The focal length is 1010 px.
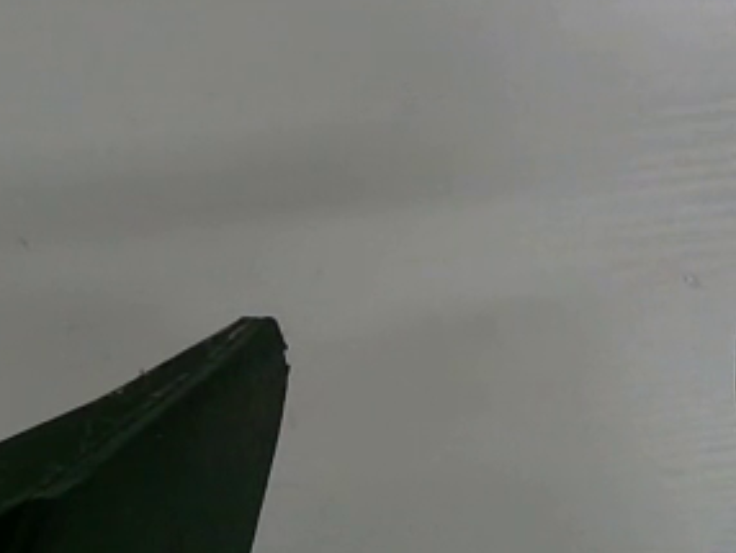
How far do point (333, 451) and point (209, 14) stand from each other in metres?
0.10

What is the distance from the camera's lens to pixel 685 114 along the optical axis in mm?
214

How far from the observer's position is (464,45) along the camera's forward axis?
0.22 metres

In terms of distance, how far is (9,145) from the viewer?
240mm

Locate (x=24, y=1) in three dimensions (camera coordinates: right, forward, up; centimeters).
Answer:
(-7.4, 23.2, 6.0)

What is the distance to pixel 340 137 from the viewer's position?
8.96 inches

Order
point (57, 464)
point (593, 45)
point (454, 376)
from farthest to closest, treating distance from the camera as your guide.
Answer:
point (454, 376) → point (593, 45) → point (57, 464)

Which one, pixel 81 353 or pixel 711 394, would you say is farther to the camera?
pixel 81 353

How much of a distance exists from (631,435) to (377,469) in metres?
0.06

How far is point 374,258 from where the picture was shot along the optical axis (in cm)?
23.3

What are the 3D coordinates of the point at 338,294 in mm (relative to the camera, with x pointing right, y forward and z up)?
(-6, 236, -4)

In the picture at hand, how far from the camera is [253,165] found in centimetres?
23.2

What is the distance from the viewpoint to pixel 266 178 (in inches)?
9.15

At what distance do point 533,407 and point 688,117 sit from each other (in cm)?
7.6

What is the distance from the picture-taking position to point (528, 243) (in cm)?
22.6

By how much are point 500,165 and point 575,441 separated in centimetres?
6.8

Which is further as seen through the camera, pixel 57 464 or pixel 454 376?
pixel 454 376

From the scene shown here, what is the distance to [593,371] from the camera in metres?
0.23

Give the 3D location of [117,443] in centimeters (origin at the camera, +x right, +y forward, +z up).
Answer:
(-2.3, 10.2, -1.6)

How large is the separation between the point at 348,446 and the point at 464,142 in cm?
7.7

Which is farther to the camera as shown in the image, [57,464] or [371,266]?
[371,266]

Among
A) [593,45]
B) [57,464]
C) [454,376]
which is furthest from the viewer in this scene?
[454,376]

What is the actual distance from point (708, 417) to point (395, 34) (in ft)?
0.37
